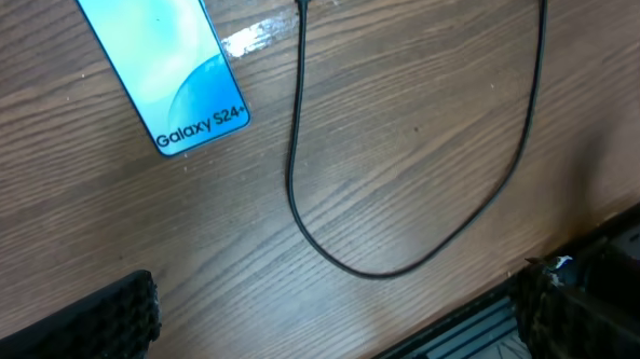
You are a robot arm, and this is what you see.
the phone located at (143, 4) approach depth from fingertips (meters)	0.19
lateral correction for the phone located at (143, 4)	left
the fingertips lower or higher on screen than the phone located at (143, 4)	lower
